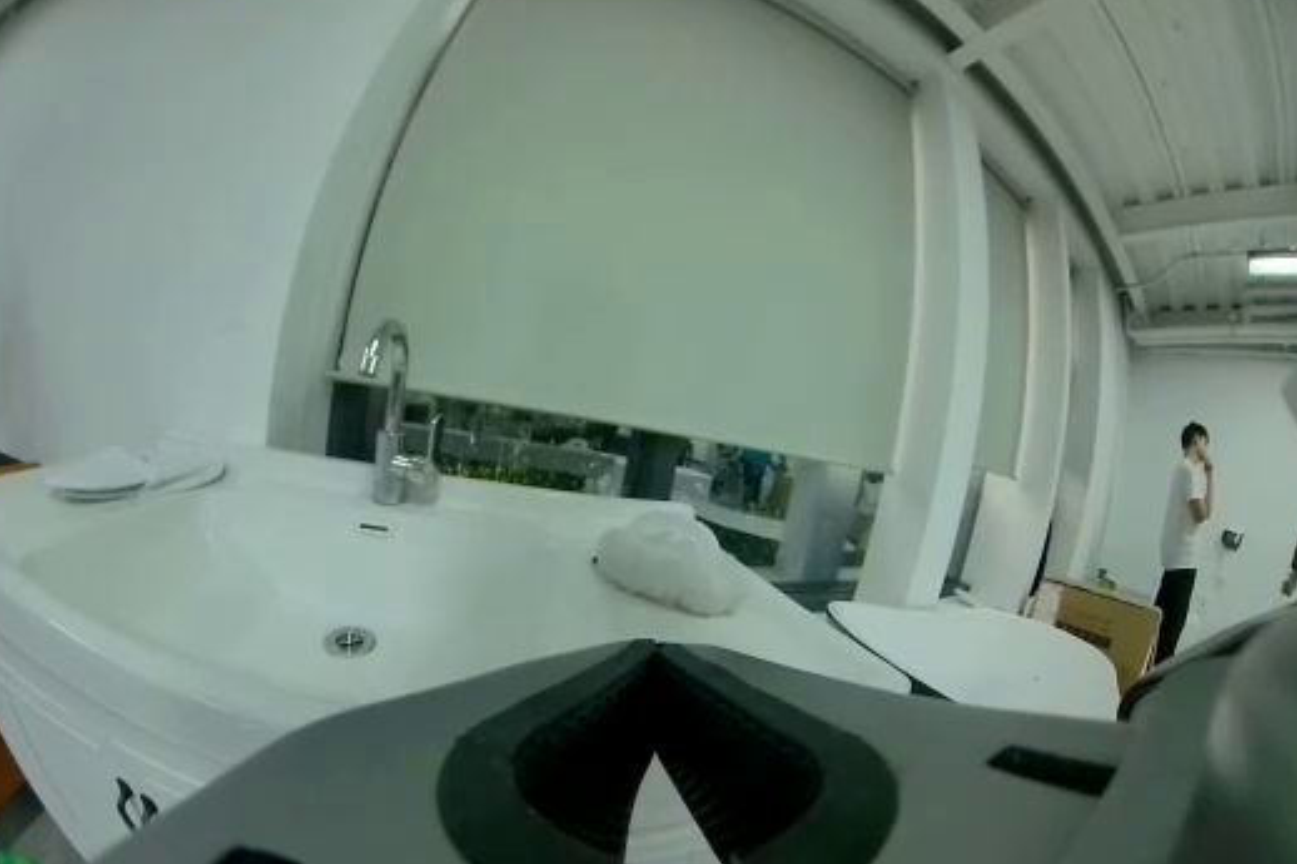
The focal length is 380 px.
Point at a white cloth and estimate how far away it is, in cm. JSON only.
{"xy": [662, 557], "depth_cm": 40.3}
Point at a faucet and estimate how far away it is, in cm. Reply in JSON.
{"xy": [389, 424], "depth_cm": 47.4}
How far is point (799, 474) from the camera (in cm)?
159.2
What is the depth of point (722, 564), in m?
0.409
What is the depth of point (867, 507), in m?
1.546
